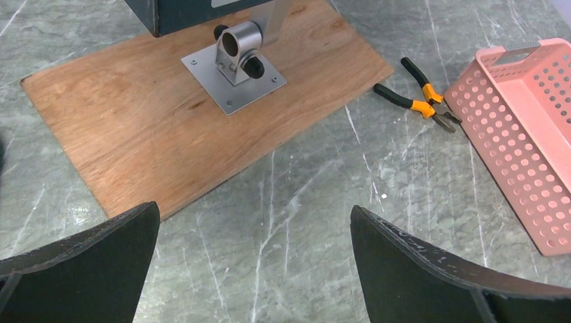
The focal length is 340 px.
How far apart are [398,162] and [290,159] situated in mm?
154

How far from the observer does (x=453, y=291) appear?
6.8 cm

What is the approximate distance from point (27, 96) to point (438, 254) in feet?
1.432

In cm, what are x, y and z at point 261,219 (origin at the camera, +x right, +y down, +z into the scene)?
(-2.8, 6.6, 37.2)

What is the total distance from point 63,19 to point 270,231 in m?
0.377

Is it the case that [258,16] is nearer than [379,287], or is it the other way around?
[379,287]

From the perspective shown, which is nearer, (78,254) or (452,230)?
(78,254)

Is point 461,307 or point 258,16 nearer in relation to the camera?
point 461,307

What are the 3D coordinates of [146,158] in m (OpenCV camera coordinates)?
(-0.151, -0.003, 0.354)

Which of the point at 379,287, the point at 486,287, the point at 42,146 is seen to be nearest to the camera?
the point at 486,287

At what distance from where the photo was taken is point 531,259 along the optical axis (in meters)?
0.451

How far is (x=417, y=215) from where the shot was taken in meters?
0.432

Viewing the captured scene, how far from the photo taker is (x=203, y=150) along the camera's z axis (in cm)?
37.7

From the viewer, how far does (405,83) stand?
53.6 centimetres

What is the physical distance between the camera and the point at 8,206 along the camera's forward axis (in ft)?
1.006

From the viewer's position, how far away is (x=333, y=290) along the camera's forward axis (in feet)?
1.179

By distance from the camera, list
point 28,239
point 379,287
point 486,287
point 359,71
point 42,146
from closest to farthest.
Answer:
point 486,287
point 379,287
point 28,239
point 42,146
point 359,71

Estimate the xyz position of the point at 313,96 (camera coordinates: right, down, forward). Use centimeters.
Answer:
(3.7, -8.7, 45.6)

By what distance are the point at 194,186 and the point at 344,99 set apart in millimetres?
241

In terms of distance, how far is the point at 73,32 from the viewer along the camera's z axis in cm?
41.2

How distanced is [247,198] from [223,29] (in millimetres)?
205

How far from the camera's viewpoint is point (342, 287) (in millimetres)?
363

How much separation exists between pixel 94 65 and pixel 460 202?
500 mm
